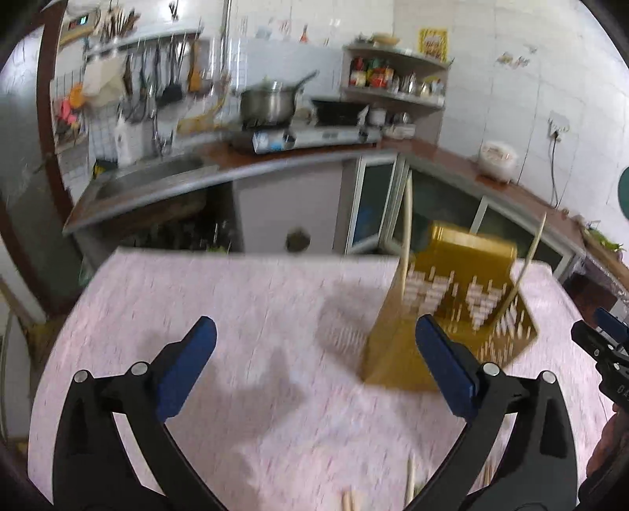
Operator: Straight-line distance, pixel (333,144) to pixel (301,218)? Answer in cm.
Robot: 37.3 centimeters
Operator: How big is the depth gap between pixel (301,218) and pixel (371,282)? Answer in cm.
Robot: 76.8 centimeters
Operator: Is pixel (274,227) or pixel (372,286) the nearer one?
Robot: pixel (372,286)
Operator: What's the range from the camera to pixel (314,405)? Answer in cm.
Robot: 21.6 centimeters
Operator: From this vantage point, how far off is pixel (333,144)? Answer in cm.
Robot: 100.6 centimeters
